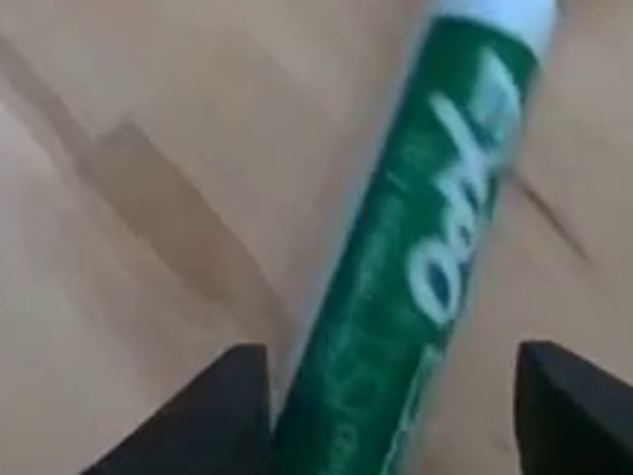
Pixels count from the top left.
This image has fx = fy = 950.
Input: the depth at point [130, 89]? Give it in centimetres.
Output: The camera is separated from point [130, 89] by 13.9 cm.
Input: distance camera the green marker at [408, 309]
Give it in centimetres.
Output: From the lens, the green marker at [408, 309] is about 10.8 cm away.
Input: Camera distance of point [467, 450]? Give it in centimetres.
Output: From where the picture was taken, point [467, 450] is about 11.9 cm away.
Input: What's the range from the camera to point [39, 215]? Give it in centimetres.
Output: The camera depth at point [39, 215] is 13.6 cm.
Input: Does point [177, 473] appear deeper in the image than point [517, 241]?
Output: no
